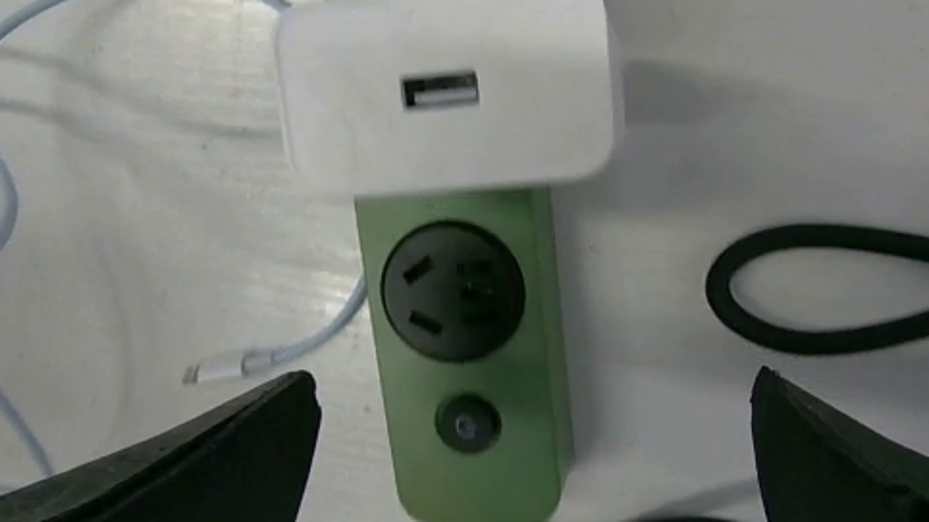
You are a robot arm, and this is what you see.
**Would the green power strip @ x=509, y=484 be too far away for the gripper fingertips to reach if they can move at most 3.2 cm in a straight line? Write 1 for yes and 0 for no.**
1

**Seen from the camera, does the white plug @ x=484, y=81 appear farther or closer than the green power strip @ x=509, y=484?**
Closer

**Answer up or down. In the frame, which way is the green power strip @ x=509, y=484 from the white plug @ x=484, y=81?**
Down

